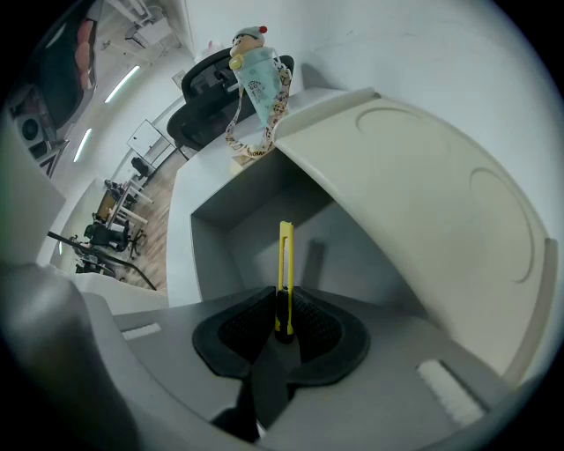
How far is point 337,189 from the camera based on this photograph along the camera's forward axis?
67mm

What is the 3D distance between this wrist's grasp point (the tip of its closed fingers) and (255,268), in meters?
0.032

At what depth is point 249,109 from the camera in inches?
14.21

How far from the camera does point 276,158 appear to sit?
119 mm

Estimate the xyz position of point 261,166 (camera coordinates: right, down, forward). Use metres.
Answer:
(-0.020, -0.052, 0.120)

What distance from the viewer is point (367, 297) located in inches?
3.45

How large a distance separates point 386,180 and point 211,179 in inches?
11.68

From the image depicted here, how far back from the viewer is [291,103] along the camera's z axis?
32.4cm

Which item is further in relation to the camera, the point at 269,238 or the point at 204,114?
the point at 204,114

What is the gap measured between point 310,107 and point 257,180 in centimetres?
8.4

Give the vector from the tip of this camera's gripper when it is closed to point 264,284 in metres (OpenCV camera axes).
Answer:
(-0.010, 0.008, 0.014)

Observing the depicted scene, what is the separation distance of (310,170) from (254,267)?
0.348ft

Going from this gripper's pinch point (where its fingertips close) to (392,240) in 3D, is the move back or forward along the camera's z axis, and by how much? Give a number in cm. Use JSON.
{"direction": "back", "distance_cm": 5.8}

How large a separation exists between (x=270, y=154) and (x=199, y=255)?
0.353 feet

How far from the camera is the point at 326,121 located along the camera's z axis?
9.4 cm

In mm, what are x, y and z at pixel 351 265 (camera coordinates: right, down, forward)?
(60, 38, 103)

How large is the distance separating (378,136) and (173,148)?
238.64 inches

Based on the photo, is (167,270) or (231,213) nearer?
(231,213)

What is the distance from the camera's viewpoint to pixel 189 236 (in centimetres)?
20.2

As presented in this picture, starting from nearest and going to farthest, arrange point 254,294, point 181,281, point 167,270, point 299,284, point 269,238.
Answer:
point 254,294, point 299,284, point 269,238, point 181,281, point 167,270

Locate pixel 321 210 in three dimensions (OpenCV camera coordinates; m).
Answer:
(0.041, -0.011, 0.133)

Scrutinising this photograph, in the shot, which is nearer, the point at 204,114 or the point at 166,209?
the point at 204,114

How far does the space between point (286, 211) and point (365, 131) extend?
0.105 m

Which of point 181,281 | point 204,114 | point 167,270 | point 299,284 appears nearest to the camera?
point 299,284

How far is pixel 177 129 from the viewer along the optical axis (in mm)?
299

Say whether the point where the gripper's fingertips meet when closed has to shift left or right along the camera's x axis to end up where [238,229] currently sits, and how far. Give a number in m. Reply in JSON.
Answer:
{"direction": "left", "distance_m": 0.046}

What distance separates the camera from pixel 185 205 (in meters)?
0.253
